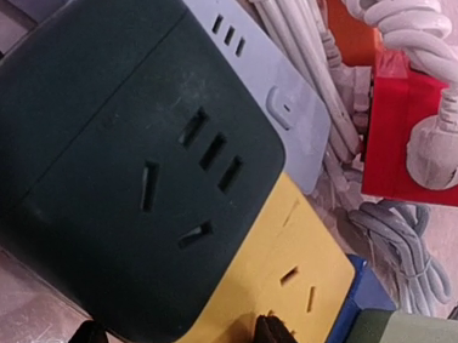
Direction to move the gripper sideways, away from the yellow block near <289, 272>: left.
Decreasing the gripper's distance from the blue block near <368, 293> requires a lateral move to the right.
